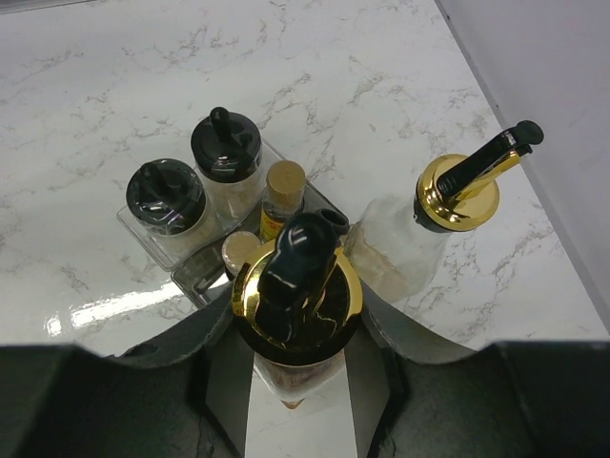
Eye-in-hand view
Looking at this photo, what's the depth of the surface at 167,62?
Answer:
487 mm.
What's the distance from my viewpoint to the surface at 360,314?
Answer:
104 mm.
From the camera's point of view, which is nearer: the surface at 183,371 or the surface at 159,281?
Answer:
The surface at 183,371.
